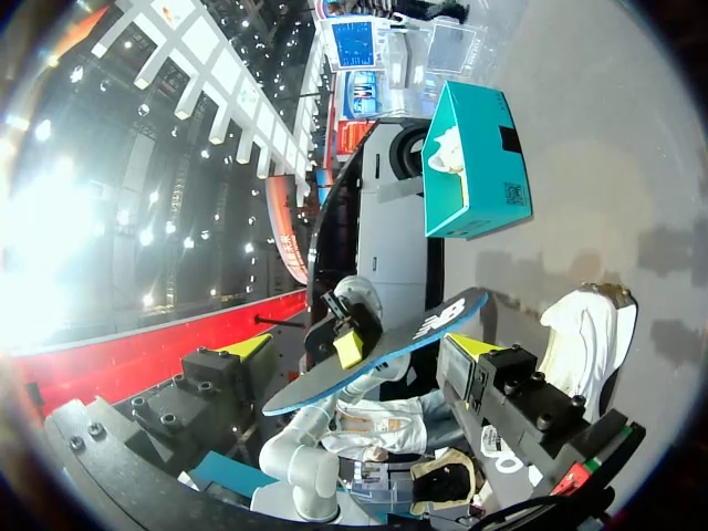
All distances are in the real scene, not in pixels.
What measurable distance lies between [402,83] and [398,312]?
592.8cm

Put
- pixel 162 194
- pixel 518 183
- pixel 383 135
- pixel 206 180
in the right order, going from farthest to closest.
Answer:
pixel 206 180, pixel 162 194, pixel 383 135, pixel 518 183

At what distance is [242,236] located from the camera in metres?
6.345

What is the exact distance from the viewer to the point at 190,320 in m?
4.390

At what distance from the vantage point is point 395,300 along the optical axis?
260.2 cm

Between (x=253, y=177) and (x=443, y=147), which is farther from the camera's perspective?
(x=253, y=177)

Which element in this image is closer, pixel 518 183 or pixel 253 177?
pixel 518 183

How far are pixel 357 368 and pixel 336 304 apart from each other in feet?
0.400

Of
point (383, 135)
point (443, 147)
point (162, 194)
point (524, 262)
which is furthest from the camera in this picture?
point (162, 194)

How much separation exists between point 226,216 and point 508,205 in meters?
6.751

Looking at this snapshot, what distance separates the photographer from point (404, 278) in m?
2.606

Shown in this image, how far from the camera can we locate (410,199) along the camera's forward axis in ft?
8.648

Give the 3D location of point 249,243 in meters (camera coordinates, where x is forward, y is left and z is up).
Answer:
(6.595, 3.248, 0.346)

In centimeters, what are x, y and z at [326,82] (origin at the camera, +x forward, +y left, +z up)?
(703.4, 111.7, 649.6)

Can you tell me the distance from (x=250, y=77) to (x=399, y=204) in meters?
7.002

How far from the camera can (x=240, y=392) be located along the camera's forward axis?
79 millimetres

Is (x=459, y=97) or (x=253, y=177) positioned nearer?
(x=459, y=97)

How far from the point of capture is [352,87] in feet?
21.159

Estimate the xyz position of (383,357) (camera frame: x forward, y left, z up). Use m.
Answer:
(0.186, -0.023, -0.087)

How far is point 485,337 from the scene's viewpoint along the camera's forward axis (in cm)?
52.7

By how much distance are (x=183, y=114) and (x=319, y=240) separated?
533.1cm

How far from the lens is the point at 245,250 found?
642.6cm

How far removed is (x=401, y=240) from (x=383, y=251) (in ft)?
0.781
